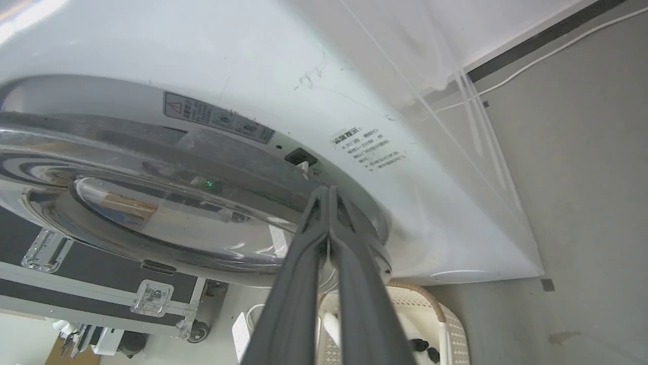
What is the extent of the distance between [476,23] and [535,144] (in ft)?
0.994

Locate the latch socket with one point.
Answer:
[301,156]

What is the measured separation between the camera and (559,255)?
1.366ft

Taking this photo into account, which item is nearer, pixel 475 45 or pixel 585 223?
pixel 585 223

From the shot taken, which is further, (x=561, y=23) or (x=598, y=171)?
(x=561, y=23)

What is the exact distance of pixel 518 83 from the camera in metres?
0.612

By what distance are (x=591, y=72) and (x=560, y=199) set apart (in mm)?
296

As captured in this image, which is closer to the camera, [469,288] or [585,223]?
[585,223]

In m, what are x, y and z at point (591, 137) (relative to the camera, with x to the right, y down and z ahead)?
(0.519, -0.082, 0.456)

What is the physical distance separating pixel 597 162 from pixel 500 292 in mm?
298

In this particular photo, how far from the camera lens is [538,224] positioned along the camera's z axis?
45.7 cm

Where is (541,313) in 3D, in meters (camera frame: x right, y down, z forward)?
(0.370, 0.227, 0.400)

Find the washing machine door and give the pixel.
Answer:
(167, 222)

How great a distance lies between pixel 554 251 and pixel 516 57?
1.540 feet

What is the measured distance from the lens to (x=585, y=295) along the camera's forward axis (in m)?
0.371

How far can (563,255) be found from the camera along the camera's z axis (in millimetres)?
413

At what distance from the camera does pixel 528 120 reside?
1.828ft

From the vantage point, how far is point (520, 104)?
0.588 metres

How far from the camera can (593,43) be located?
0.512m
